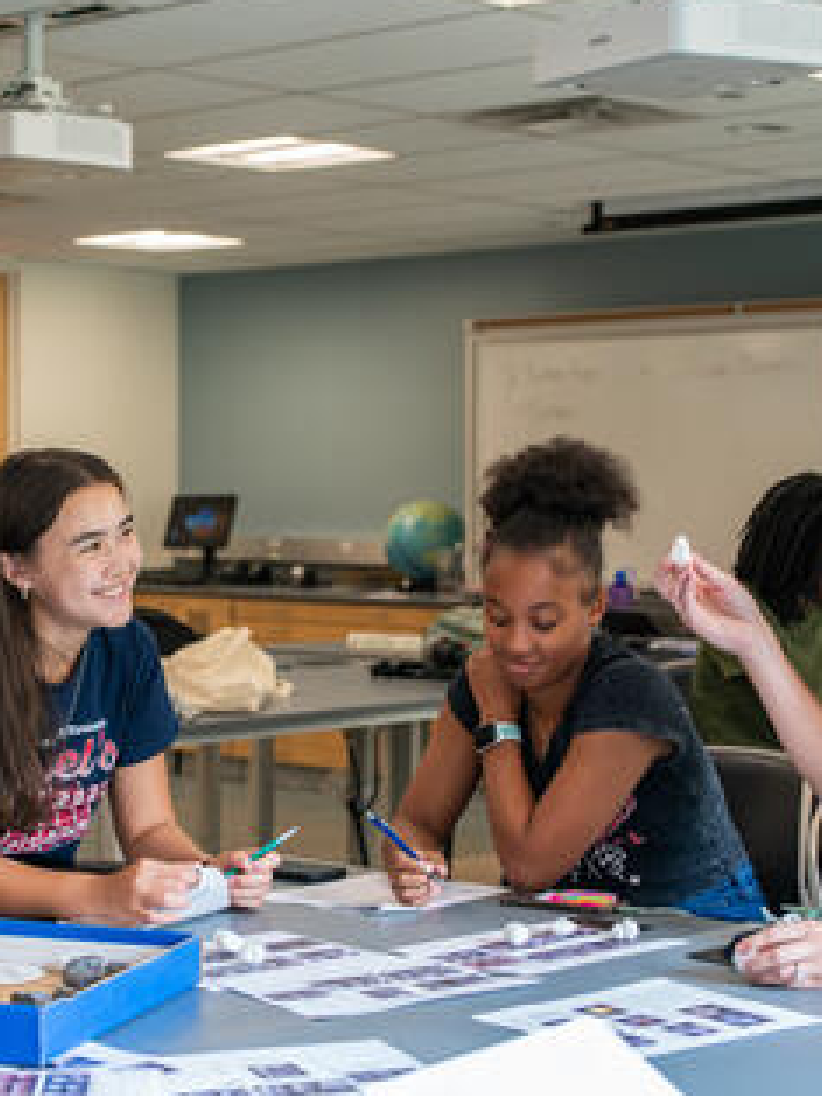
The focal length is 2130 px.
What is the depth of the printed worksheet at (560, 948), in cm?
241.6
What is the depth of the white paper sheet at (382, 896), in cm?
275.4
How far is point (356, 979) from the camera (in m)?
2.270
